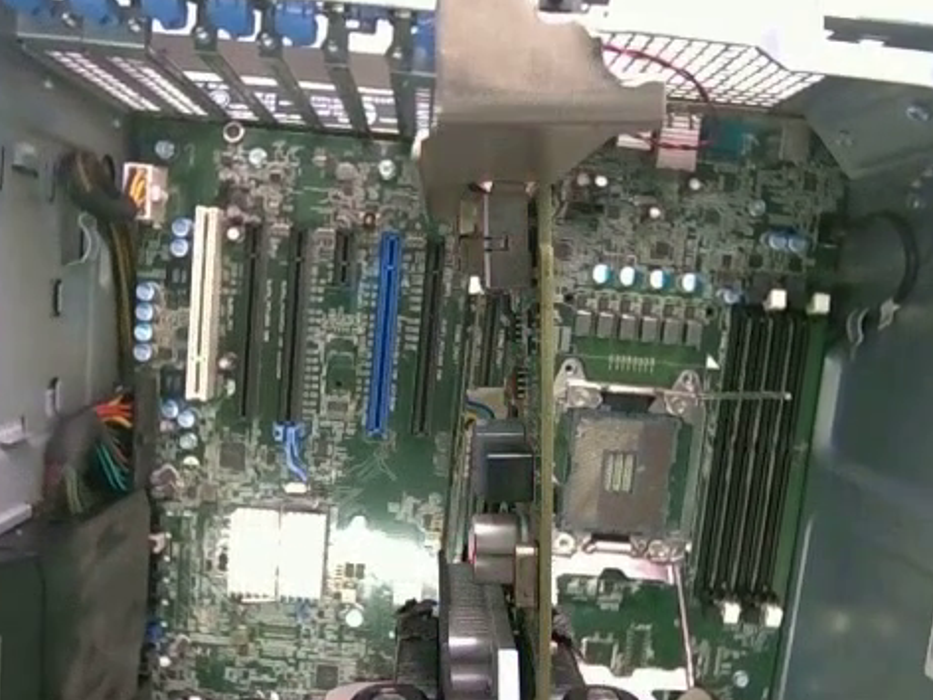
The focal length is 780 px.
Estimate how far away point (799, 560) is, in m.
0.372
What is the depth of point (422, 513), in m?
0.370
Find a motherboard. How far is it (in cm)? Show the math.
Location: (319, 335)
Endpoints: (159, 419), (811, 419)
Span in the image = 811 − 159 = 652 px
Actual span ≈ 30.6 cm
Distance = focal length × actual span / span in the image = 780 × 30.6 / 652 = 36.6 cm
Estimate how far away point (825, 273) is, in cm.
36.0
